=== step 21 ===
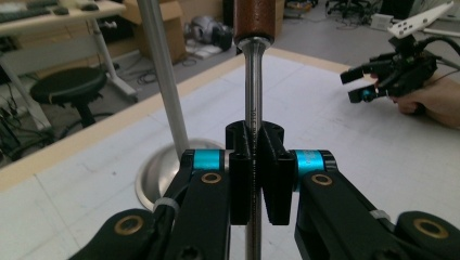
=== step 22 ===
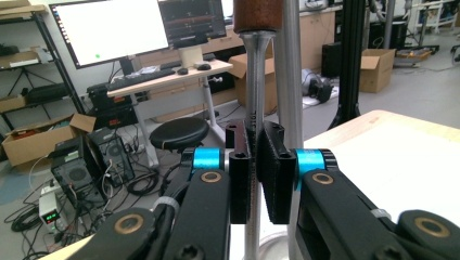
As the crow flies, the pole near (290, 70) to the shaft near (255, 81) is 66 mm.
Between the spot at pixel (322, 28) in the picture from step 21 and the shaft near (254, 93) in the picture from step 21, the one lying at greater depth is the spot at pixel (322, 28) in the picture from step 21.
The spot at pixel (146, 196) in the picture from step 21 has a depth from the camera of 304 mm.
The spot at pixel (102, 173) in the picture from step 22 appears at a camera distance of 1544 mm.
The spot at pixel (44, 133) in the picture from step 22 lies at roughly 2057 mm from the camera.
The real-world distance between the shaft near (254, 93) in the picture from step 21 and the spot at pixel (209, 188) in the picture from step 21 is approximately 53 mm.
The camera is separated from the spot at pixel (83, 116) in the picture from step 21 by 1183 mm.
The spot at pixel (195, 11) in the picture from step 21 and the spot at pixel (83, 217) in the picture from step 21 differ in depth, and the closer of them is the spot at pixel (83, 217) in the picture from step 21.
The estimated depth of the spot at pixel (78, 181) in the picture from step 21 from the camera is 336 mm.
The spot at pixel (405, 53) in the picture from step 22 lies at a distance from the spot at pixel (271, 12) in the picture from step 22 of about 4362 mm.
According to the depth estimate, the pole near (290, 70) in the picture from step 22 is 161 mm from the camera.
